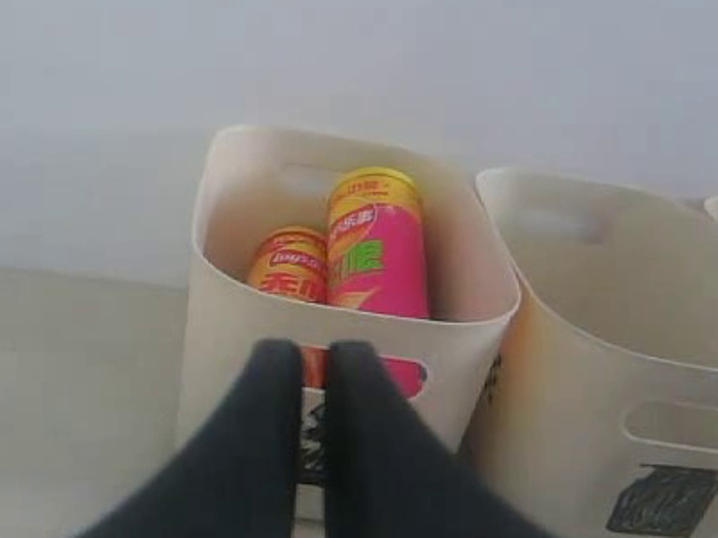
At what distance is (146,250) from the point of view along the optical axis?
0.665 metres

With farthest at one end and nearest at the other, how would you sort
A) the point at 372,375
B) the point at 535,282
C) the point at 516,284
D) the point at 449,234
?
the point at 535,282 > the point at 449,234 > the point at 516,284 > the point at 372,375

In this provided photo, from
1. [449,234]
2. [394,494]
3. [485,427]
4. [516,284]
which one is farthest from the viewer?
[449,234]

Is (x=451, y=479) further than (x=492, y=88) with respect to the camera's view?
No

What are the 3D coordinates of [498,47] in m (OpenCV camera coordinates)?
(0.097, -0.154, 0.607)

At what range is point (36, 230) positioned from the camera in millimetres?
650

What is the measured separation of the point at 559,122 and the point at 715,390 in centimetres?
25.8

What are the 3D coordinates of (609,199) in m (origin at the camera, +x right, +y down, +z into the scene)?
(0.184, -0.051, 0.657)

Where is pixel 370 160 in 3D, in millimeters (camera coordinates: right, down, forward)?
(8, -78, 633)

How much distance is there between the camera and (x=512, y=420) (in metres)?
0.501

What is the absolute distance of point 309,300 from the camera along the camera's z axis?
0.563m

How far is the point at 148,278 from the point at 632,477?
0.376 metres

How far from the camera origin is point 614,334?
68.6 cm

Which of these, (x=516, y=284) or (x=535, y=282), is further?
(x=535, y=282)

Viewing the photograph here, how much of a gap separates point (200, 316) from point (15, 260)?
28.2cm

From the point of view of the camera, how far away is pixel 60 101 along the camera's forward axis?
604 mm

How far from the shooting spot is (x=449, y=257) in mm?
582

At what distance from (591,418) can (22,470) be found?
30.4 centimetres

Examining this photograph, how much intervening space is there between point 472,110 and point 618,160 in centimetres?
11.9

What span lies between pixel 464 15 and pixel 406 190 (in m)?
0.126

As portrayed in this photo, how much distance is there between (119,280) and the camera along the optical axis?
0.676 meters

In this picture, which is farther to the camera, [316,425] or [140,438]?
[140,438]

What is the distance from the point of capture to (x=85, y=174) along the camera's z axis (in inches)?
24.87
